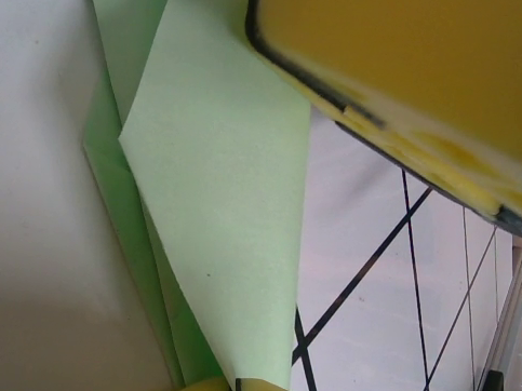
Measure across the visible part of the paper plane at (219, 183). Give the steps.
Actual span ≈ 3.8 cm
Endpoints: (97, 181), (304, 186)
Apparent span = √((304 - 97)² + (186 - 181)²) = 207 px
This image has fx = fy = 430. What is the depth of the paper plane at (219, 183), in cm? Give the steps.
Distance from the camera = focal length · actual span / apparent span = 430 · 3.8 / 207 = 7.9 cm
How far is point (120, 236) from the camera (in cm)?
7.8
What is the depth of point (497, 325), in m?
0.41
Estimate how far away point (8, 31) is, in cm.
6.2
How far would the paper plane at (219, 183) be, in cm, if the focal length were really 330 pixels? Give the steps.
Distance from the camera = focal length · actual span / apparent span = 330 · 3.8 / 207 = 6.1 cm
